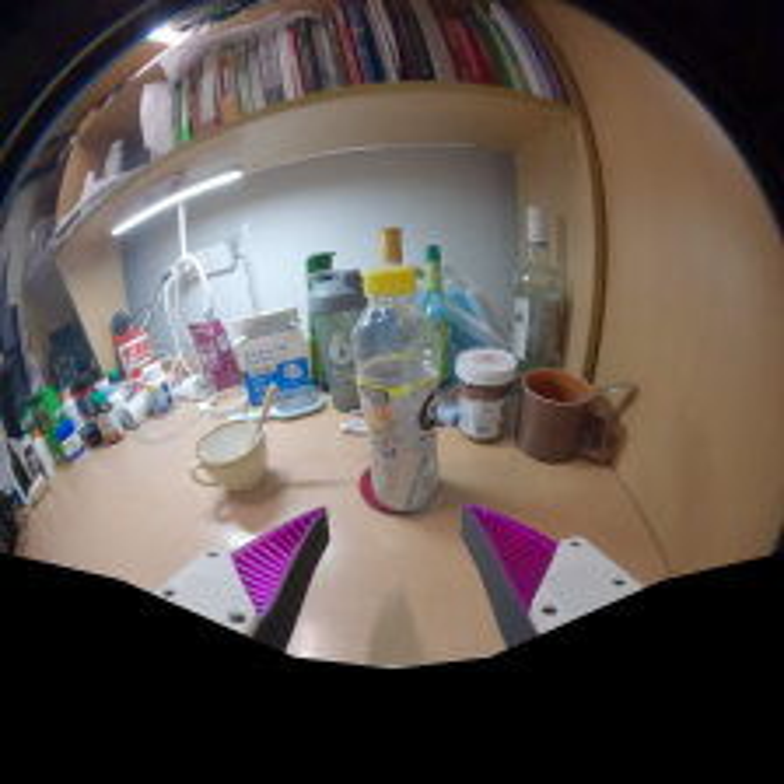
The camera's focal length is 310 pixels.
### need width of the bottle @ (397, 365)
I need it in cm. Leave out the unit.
6.4

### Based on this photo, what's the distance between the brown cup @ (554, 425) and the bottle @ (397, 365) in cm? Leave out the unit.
22.7

